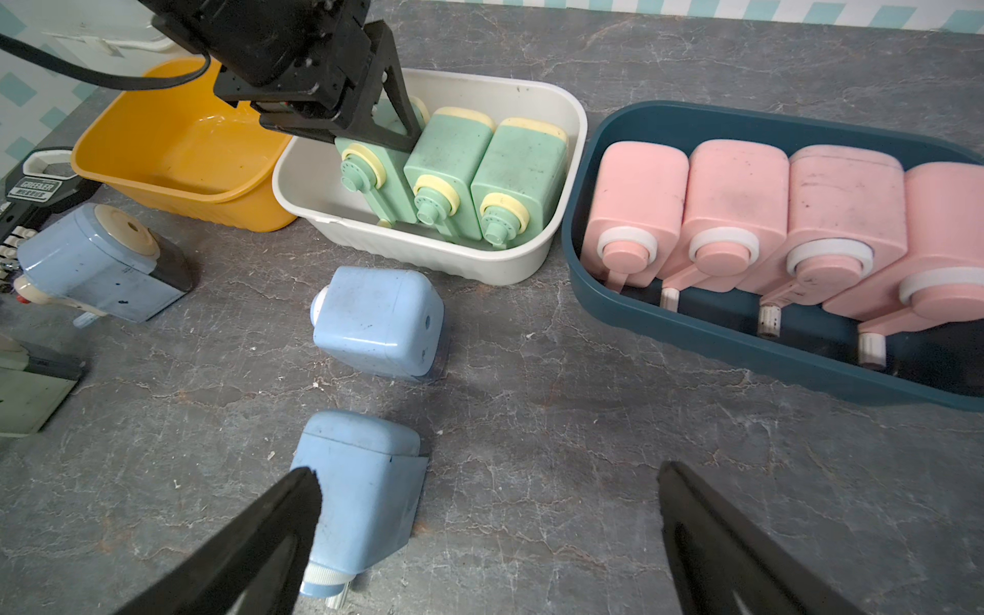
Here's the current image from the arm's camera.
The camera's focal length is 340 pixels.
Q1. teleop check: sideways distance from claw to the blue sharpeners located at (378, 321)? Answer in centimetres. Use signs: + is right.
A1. -6.4

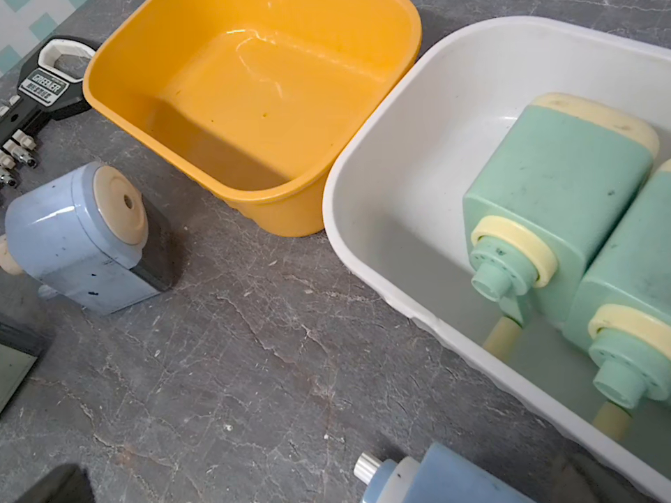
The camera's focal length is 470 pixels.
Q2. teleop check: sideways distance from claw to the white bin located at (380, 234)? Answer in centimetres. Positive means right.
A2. +3.8

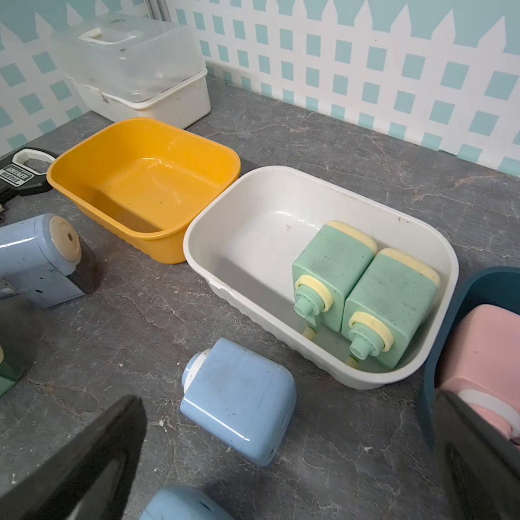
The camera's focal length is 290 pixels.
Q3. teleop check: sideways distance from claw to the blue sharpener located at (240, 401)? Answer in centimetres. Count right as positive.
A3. -3.0

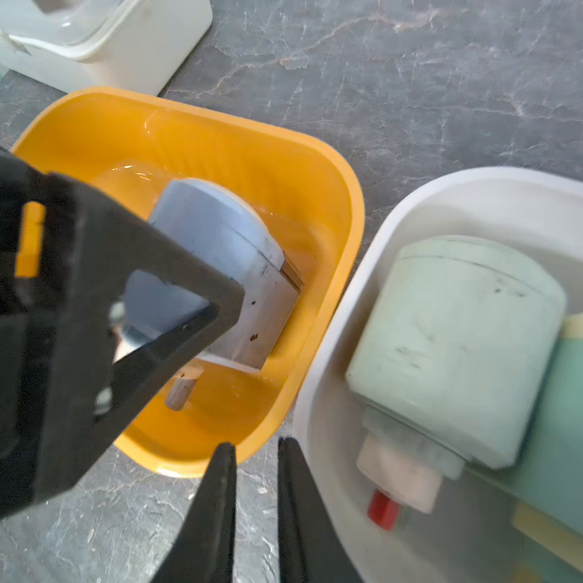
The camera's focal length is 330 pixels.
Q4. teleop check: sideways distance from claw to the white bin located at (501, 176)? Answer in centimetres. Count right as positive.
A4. +11.0

